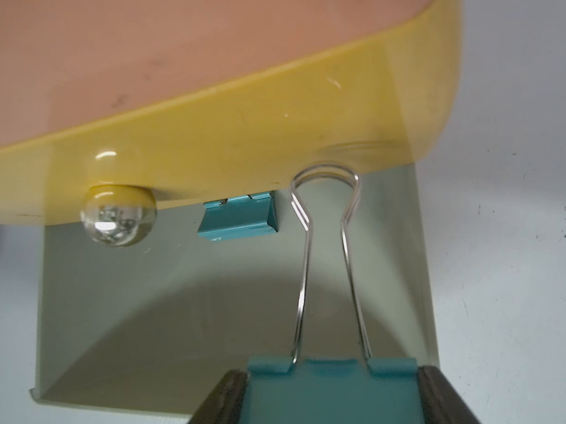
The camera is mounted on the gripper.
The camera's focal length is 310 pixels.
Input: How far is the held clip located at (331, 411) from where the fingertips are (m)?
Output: 0.020 m
